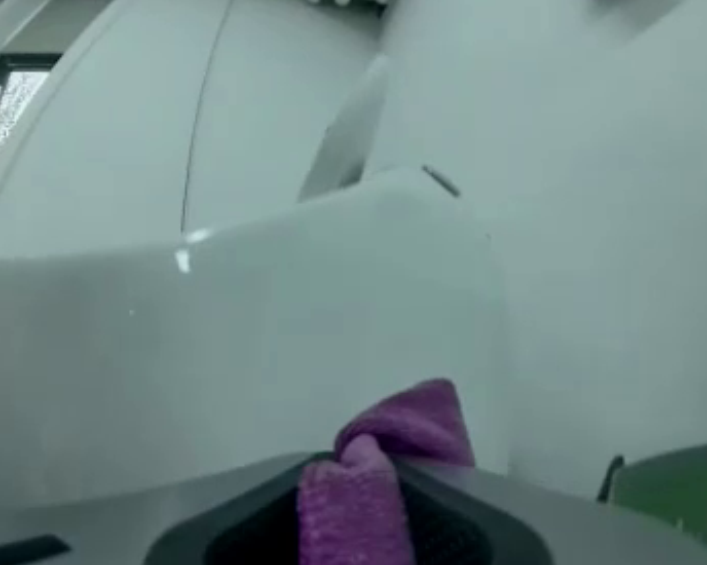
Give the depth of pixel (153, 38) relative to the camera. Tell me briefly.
Looking through the camera, pixel (153, 38) is about 1.139 m away.
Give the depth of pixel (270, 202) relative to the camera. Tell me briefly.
Looking through the camera, pixel (270, 202) is about 1.104 m away.
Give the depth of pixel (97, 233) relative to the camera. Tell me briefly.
Looking through the camera, pixel (97, 233) is about 0.853 m away.
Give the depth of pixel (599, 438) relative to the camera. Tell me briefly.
Looking through the camera, pixel (599, 438) is about 0.306 m away.
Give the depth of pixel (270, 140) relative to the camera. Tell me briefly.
Looking through the camera, pixel (270, 140) is about 1.183 m away.
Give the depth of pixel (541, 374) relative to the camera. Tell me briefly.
Looking through the camera, pixel (541, 374) is about 0.417 m away.
